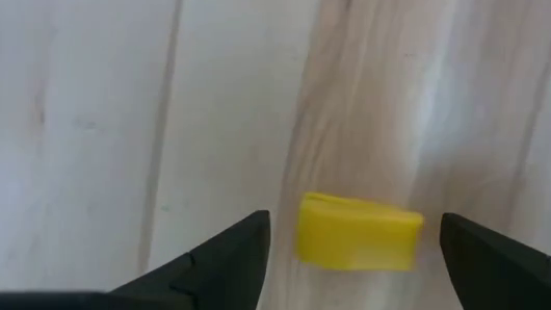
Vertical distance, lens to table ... 11.4 cm
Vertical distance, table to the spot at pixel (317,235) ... 2.1 cm
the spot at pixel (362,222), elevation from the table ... 2.0 cm
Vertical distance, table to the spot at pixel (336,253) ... 2.2 cm
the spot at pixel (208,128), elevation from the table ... 0.0 cm
